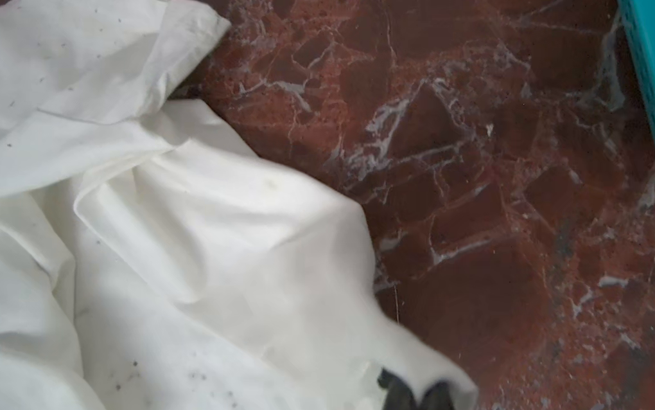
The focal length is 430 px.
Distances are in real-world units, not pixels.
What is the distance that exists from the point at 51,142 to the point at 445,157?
0.213 metres

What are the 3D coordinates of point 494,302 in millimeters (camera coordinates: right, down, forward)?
(90, 49, 229)

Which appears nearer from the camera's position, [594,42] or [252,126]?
[594,42]

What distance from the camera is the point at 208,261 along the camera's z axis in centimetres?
27.2

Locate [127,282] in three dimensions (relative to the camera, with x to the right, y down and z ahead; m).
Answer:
(-0.114, 0.040, 0.294)

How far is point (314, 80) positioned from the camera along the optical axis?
27.2 cm

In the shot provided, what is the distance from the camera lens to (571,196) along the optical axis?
0.216m

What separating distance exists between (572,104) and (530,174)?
4.4 cm

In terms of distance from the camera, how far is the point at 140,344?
290 mm

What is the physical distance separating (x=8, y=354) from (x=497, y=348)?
25.7cm

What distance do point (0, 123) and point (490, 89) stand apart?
12.53 inches

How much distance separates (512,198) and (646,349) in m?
0.096

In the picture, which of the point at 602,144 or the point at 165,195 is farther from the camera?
the point at 165,195

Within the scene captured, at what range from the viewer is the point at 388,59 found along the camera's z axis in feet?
0.840

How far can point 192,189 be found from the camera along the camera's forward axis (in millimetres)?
274

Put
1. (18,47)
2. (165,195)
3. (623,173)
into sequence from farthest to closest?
1. (18,47)
2. (165,195)
3. (623,173)

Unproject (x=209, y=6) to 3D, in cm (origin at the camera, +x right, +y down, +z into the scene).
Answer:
(-7.4, -12.1, 28.7)

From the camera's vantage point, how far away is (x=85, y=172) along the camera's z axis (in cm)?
27.7

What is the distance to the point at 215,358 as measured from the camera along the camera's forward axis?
0.272 meters

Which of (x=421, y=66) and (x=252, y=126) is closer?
(x=421, y=66)

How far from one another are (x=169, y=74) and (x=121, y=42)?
0.238 feet

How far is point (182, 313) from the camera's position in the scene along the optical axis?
0.899ft

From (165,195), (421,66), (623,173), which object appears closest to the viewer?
(623,173)
